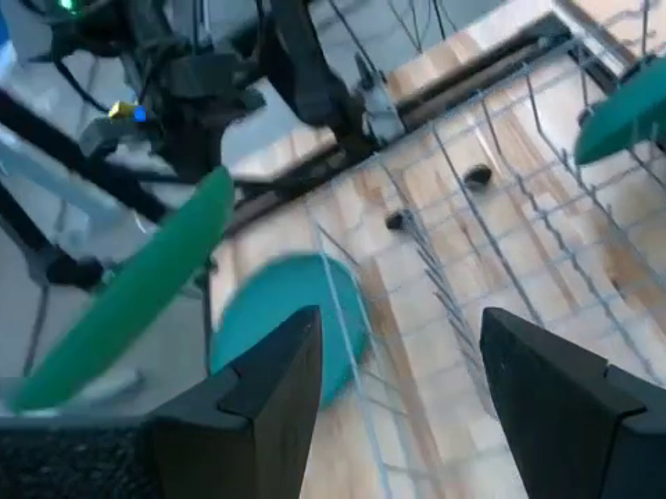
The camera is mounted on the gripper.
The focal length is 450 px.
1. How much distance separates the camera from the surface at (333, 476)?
The camera sees the surface at (333, 476) at a depth of 56.3 cm.
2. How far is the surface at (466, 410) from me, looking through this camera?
Along the camera's viewing axis, the surface at (466, 410) is 52.0 cm out.
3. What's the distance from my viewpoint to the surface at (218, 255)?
The scene depth at the surface at (218, 255) is 88.1 cm.
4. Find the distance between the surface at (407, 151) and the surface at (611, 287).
From the surface at (407, 151) to the surface at (611, 287) it is 38.8 cm.
